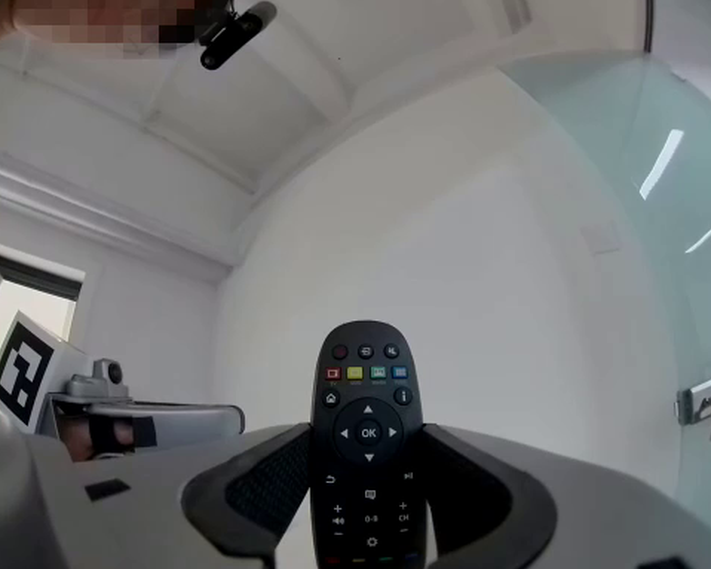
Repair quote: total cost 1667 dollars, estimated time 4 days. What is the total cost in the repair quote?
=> 1667 dollars
Would you say the remote control at (367, 387) sits under 20 cm away from the camera?
=> Yep.
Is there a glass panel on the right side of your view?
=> Yes, there is a greenish glass panel on the right.
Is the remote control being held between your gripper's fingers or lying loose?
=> It is held between the gripper's fingers.
What is the distance between the camera and point (198, 398)? Answer in cm.
=> I'd say 140.8 cm.
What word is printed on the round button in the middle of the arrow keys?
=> OK
Estimate the camera's range to point (453, 269). Answer in cm.
=> Maybe 64.7 cm.
